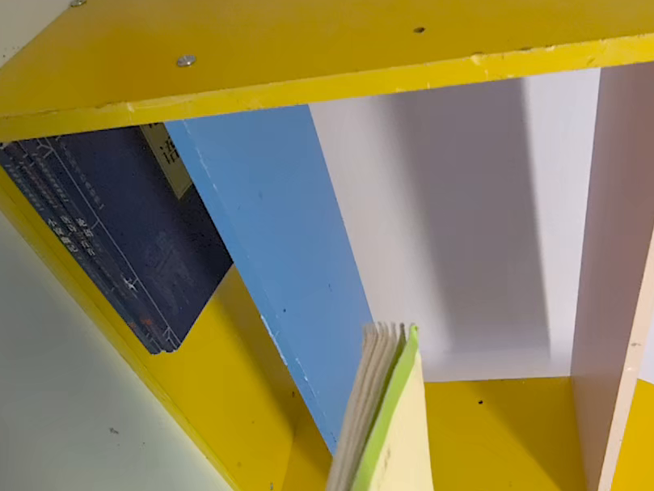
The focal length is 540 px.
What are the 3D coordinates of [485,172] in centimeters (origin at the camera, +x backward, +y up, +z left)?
(-65.8, 8.1, -19.6)

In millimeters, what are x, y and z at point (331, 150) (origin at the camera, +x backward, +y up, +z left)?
(-688, 102, -11)

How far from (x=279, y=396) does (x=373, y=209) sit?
0.27 m

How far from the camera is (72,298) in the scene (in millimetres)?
440

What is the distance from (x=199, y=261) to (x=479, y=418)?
397 mm

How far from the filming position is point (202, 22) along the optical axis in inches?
15.29

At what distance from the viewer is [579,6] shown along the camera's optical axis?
277mm

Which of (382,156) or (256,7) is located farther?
(382,156)

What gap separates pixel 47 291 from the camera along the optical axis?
0.42 metres

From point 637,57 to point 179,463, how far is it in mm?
493

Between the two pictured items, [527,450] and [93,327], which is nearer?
[93,327]

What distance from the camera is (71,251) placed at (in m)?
0.42

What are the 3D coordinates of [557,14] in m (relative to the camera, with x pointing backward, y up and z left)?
(-0.277, 0.107, -0.117)

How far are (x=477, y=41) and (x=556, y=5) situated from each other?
49 millimetres

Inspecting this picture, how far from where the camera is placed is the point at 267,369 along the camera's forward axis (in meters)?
0.72

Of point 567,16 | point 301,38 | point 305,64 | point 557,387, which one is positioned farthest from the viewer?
point 557,387

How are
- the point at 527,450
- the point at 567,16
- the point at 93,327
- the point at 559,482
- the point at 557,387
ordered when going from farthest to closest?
the point at 557,387, the point at 527,450, the point at 559,482, the point at 93,327, the point at 567,16

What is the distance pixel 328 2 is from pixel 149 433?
0.36 meters

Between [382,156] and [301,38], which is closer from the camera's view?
[301,38]

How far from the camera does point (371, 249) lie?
0.74 metres

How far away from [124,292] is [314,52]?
0.24 m

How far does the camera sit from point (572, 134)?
0.61 meters

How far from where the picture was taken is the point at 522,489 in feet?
1.90
